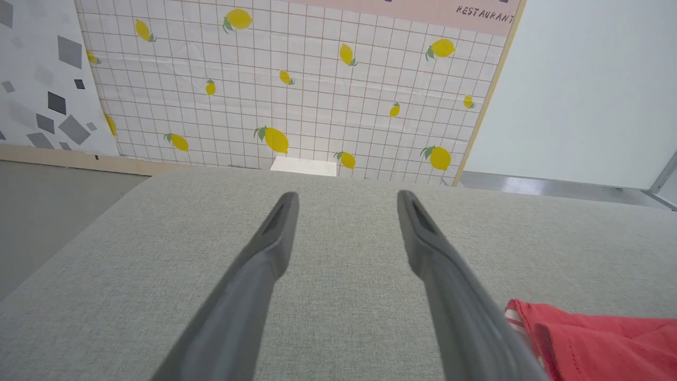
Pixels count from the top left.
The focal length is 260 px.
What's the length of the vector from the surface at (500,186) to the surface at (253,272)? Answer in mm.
Roughly 1394 millimetres
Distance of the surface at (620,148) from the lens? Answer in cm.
Roughly 111.4 centimetres
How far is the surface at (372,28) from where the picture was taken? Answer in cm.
Roughly 74.3 centimetres
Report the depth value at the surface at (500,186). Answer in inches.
Roughly 47.8 inches
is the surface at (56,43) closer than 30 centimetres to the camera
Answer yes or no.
No
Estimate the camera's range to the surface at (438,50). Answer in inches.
Roughly 30.3 inches
